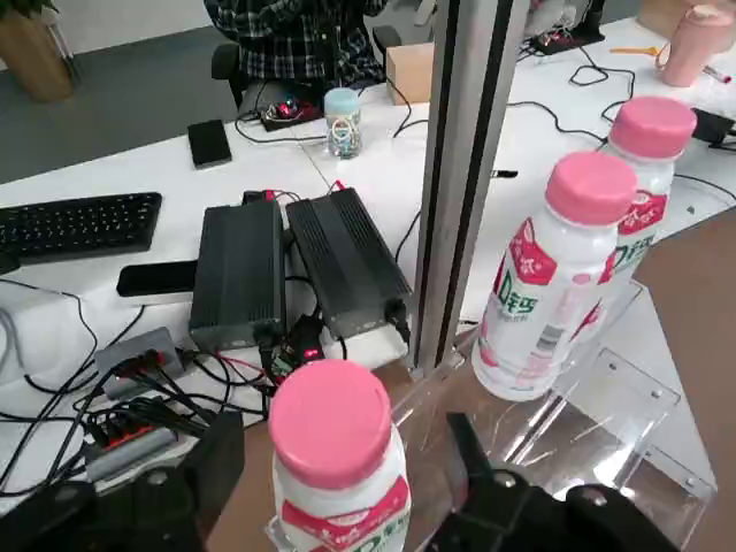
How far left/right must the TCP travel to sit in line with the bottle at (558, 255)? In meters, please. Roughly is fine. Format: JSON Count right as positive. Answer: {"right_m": 0.11}
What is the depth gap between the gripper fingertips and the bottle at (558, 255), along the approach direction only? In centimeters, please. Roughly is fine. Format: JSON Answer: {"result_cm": 9}
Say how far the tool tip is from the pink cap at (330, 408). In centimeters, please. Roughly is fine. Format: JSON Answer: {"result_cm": 2}
